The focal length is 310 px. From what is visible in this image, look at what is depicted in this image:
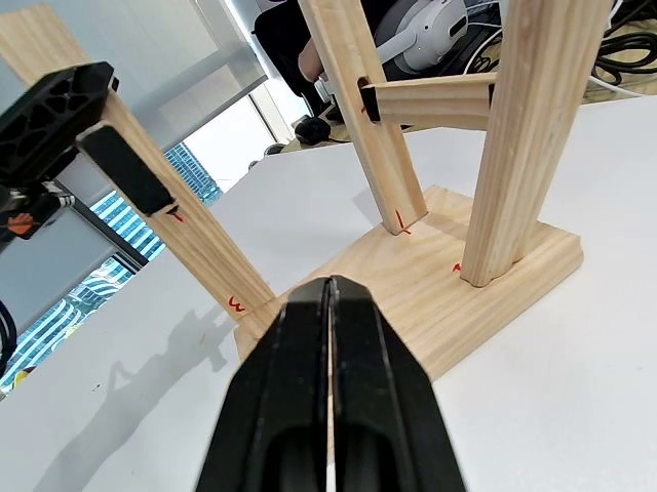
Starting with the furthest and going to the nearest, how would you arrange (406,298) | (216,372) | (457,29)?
(457,29) > (216,372) > (406,298)

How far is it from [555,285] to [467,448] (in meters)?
0.12

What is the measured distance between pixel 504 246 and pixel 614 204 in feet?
0.41

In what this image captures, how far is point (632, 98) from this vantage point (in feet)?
0.97

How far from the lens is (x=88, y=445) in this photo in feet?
1.01

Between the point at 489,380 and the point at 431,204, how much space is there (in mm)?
160

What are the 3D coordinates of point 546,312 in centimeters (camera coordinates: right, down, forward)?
(14.0, 3.0, 20.0)

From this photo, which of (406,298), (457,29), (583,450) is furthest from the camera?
(457,29)

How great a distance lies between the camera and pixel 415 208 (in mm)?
275

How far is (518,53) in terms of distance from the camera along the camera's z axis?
11.7 centimetres

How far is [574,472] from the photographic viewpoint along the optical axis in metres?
0.14

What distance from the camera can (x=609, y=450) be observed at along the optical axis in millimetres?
144

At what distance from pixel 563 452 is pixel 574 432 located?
1.2cm

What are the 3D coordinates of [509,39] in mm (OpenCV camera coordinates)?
(69, -85, 117)

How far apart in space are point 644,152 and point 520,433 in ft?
0.82

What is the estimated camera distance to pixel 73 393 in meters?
0.39

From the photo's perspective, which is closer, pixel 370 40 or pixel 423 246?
pixel 370 40

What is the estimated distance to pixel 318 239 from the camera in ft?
1.25

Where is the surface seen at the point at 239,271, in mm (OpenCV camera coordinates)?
(-67, 5, 235)

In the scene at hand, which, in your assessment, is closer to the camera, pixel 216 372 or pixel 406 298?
pixel 406 298

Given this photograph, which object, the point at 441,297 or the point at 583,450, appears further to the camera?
the point at 441,297

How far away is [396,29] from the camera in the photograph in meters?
0.52

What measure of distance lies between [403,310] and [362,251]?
3.25 inches
